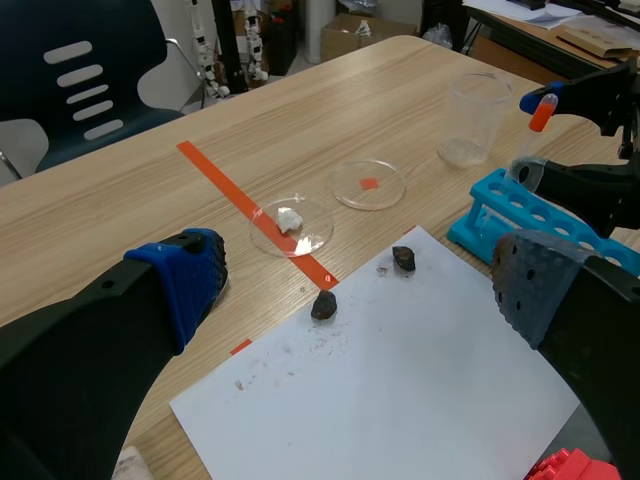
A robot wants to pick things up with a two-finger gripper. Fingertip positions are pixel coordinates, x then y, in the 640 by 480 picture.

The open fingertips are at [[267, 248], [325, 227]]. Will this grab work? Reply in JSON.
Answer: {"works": false, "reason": "misses"}

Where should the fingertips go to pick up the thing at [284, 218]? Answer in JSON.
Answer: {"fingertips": [[268, 226], [311, 222]]}

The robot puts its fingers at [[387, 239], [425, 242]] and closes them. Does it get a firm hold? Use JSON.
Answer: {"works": false, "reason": "misses"}

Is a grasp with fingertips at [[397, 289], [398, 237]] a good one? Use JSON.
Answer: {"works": true}

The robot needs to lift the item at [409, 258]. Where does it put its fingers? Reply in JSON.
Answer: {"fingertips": [[380, 257], [425, 267]]}

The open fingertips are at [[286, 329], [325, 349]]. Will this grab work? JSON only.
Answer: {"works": false, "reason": "misses"}

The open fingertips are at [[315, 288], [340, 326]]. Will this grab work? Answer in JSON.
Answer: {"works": true}

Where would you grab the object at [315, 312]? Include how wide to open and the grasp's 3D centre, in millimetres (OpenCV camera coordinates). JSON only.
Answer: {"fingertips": [[307, 300], [344, 318]], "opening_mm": 40, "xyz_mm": [2, 57, 360]}

